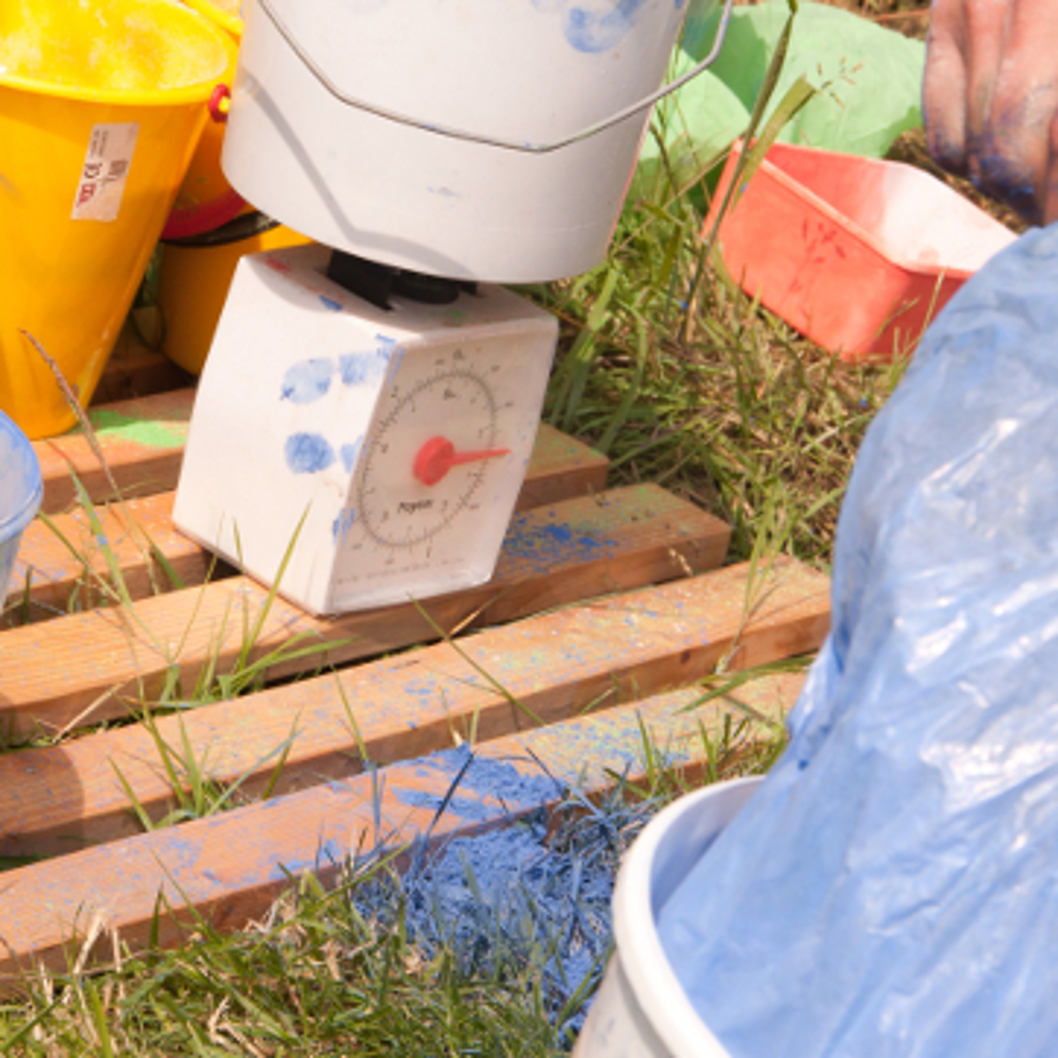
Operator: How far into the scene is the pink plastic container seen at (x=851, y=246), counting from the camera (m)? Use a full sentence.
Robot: In this image, the depth of the pink plastic container seen at (x=851, y=246) is roughly 1.73m.
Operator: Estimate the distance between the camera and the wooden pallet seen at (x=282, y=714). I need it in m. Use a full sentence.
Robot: The depth of the wooden pallet seen at (x=282, y=714) is 1.36m.
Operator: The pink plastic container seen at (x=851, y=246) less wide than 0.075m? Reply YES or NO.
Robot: NO
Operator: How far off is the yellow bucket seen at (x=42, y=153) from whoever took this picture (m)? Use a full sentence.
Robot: Seen from the camera, the yellow bucket seen at (x=42, y=153) lies at a depth of 1.42m.
